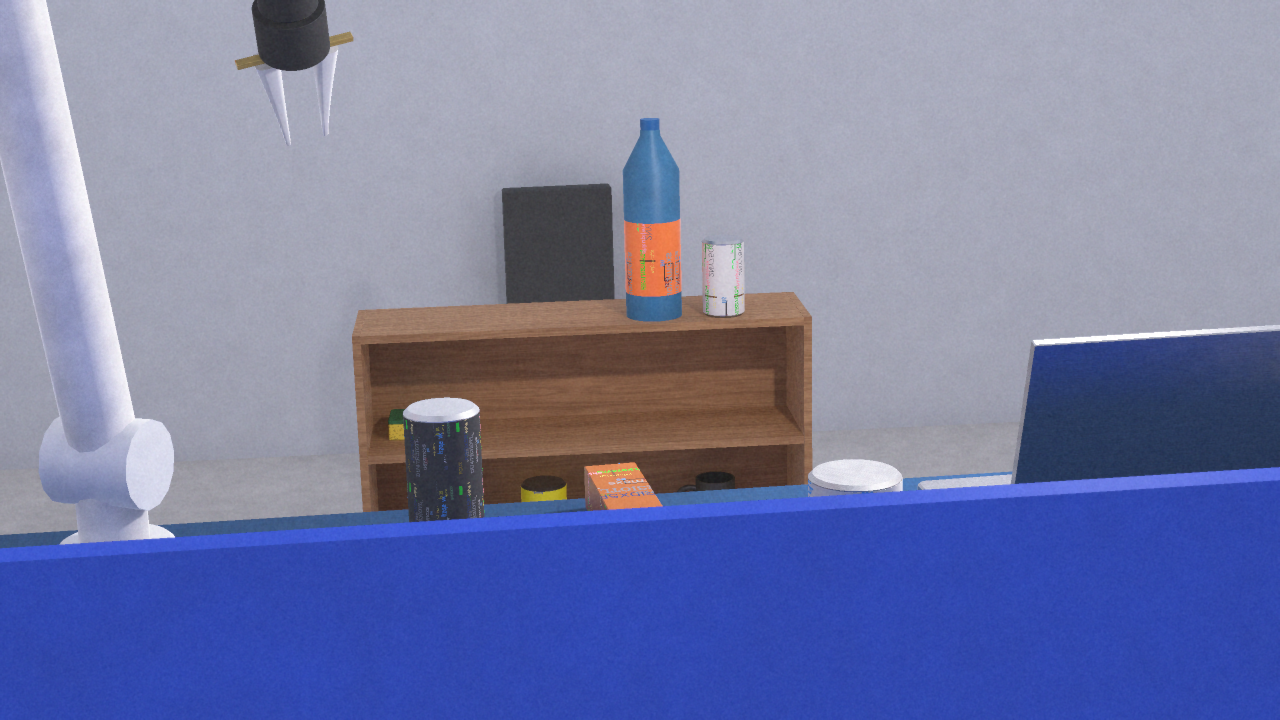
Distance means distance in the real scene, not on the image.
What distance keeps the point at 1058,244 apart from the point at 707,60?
104.9 cm

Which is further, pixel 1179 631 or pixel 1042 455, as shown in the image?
pixel 1042 455

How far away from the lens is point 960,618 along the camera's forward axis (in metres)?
0.976

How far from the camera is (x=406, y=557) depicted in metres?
0.932

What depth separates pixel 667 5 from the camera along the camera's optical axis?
4853 millimetres

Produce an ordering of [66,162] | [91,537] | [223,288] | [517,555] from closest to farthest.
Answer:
[517,555] < [66,162] < [91,537] < [223,288]

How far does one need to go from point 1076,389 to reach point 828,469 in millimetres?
332

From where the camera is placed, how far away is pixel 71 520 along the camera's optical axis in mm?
4605

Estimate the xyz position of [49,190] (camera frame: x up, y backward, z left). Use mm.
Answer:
(129, -1481, 450)

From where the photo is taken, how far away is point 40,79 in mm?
1451

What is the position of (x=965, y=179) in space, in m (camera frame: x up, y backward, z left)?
(0.467, -5.027, -0.842)

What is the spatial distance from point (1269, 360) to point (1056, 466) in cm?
18.2

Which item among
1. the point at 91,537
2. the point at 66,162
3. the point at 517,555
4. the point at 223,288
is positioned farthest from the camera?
the point at 223,288

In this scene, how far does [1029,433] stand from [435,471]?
1.653 feet

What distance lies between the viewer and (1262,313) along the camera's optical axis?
204.16 inches

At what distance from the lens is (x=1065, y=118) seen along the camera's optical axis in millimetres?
5009

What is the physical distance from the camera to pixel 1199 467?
1.549 m

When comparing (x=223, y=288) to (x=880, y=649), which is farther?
(x=223, y=288)

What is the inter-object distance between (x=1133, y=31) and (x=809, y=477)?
11.566 feet

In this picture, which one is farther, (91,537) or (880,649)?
(91,537)

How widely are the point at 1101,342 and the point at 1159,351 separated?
0.049 meters

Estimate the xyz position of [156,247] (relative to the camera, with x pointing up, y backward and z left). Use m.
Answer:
(0.284, -4.898, 1.219)

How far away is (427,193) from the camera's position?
4.920 m
